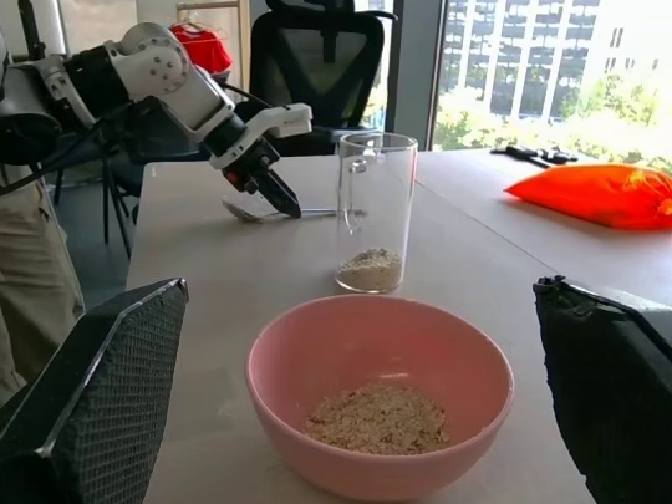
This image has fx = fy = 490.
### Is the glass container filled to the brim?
No, it isn't.

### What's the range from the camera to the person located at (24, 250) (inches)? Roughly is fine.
34

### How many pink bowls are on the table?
There is one pink bowl.

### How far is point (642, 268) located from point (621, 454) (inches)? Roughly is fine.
20

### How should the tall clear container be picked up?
Grip it gently around its sides and keep it upright so that it doesn't break or spill.

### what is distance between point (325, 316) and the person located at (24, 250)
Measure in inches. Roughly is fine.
31

